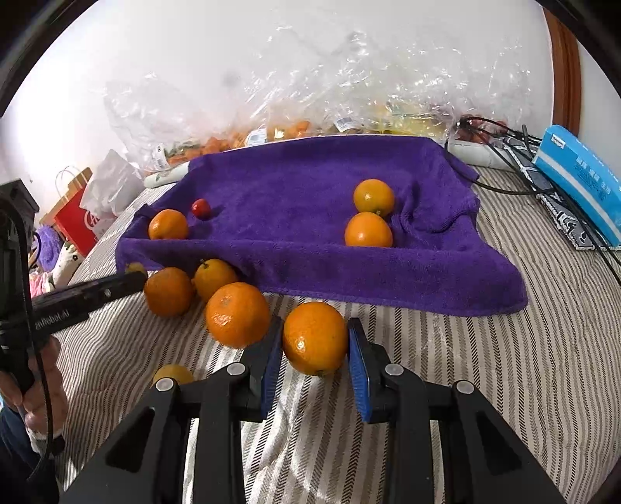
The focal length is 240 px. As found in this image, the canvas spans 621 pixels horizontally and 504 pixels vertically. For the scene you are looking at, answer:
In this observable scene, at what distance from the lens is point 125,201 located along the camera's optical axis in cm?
47.6

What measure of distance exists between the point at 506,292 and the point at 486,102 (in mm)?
331

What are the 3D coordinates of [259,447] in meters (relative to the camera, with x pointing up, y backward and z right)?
(-0.096, -0.095, -0.029)

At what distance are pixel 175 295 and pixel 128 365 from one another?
0.273 feet

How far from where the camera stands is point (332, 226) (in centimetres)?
19.8

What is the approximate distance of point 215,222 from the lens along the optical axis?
0.797 ft

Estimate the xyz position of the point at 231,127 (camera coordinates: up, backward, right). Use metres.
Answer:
(0.272, -0.401, -0.167)

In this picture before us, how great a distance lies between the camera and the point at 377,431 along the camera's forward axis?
0.09 meters

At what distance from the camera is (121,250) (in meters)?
0.21

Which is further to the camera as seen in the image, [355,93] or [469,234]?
[355,93]

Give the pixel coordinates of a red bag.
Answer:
(76, 221)

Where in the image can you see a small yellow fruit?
(174, 375)

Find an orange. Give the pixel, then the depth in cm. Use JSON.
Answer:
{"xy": [315, 338], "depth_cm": 9.8}

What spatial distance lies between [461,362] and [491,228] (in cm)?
13.1

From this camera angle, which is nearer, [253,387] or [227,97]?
[253,387]

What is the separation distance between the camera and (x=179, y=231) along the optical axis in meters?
0.21

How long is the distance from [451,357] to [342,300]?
7.8cm

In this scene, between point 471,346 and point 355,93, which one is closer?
point 471,346

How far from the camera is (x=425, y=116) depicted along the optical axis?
0.788 feet

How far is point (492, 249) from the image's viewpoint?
0.13 m

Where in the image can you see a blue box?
(582, 174)
